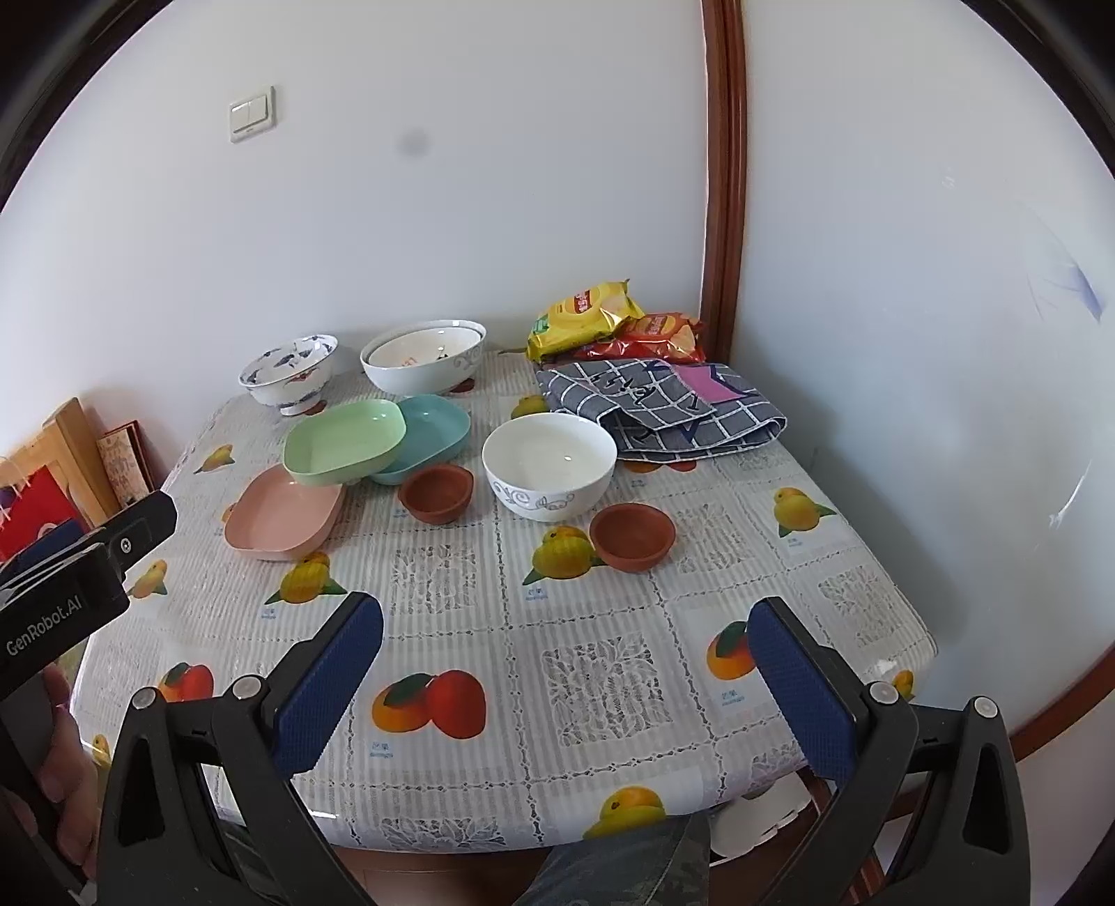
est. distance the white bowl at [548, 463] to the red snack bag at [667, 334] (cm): 31
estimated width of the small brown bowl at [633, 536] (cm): 7
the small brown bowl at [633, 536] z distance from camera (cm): 37
